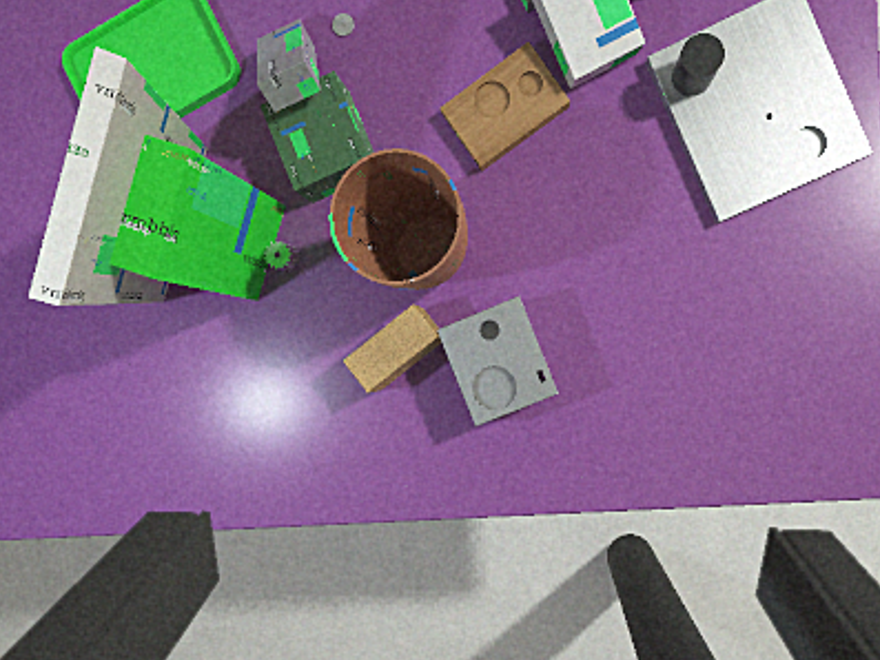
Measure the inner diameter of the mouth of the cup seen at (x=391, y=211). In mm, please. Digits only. 87
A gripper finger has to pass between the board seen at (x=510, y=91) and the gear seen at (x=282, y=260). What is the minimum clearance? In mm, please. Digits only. 175
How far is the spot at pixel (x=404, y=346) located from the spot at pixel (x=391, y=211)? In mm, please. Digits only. 112
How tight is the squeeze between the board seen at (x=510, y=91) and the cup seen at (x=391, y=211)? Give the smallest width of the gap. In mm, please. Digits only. 49
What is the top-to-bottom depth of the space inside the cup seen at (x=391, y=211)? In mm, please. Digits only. 127
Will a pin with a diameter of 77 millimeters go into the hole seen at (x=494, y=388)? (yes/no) no
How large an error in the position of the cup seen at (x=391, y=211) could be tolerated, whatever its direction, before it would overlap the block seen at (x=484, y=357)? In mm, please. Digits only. 33
